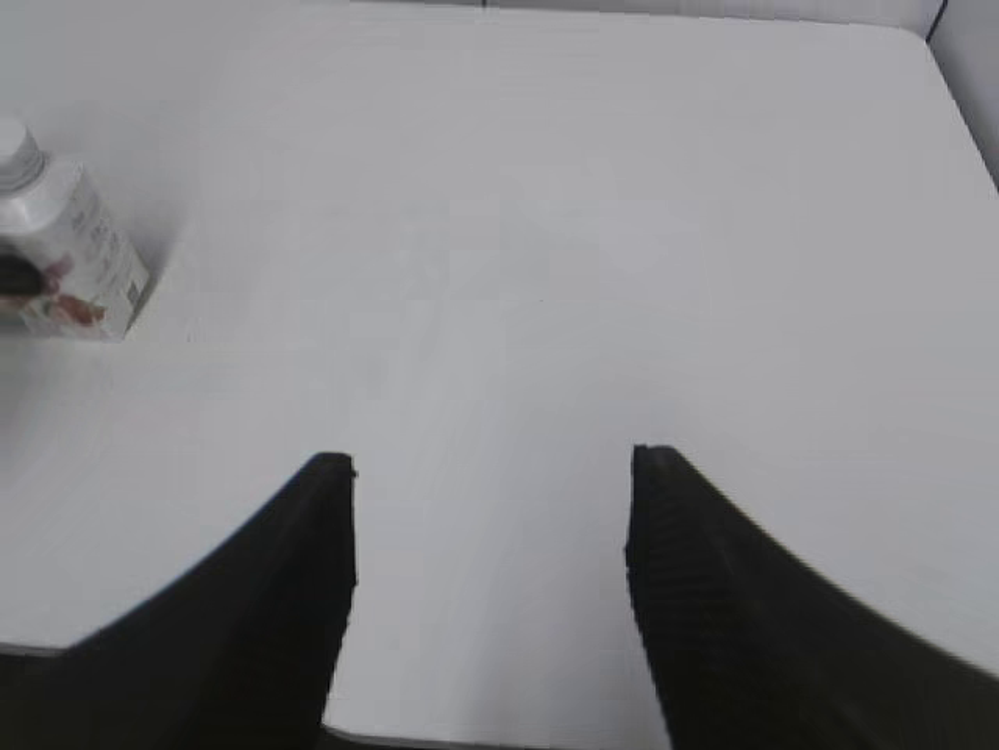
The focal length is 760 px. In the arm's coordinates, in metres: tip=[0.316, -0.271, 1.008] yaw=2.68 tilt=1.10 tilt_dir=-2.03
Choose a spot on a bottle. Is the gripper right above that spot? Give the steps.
Bottle: at (71, 252)
Going straight down, the gripper lands: below the image
Error right in the image: about -0.216 m
Error up in the image: about 0.236 m
Image right, in the arm's axes = (cos(yaw), sin(yaw)) = (cos(2.68), sin(2.68)) = (-0.895, 0.445)
Image up, in the arm's axes = (-sin(yaw), cos(yaw)) = (-0.445, -0.895)
Move = error right * image right + error up * image up = -0.216 * (-0.895, 0.445) + 0.236 * (-0.445, -0.895) = (0.088, -0.307) m
New position = tip + move = (0.316, -0.271) + (0.088, -0.307) = (0.404, -0.578) m
Distance to move = sqrt(0.088^2 + (-0.307)^2) = 0.319 m
Lined up (within 0.02 m)? 0.319 >= 0.02, so no
